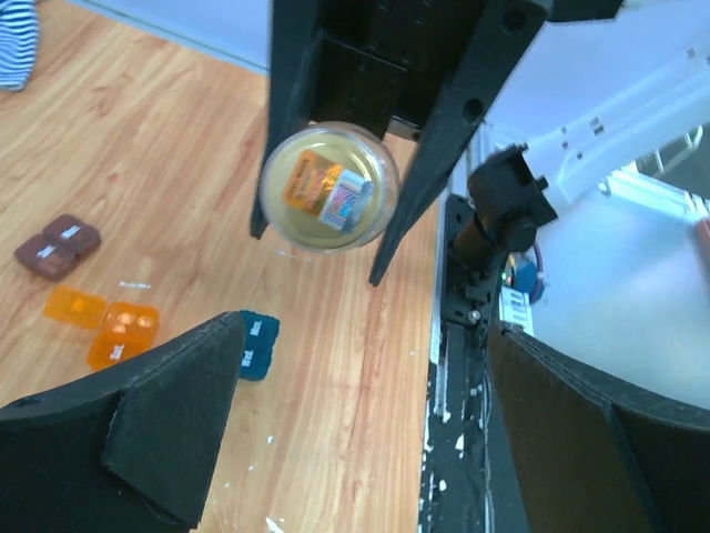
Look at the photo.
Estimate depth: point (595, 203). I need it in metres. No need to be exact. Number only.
0.71

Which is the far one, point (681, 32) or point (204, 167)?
point (681, 32)

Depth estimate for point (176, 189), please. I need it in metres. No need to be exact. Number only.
0.47

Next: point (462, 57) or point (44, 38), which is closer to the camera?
point (462, 57)

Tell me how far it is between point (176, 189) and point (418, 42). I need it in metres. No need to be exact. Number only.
0.37

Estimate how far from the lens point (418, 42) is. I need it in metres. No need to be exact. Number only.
0.18

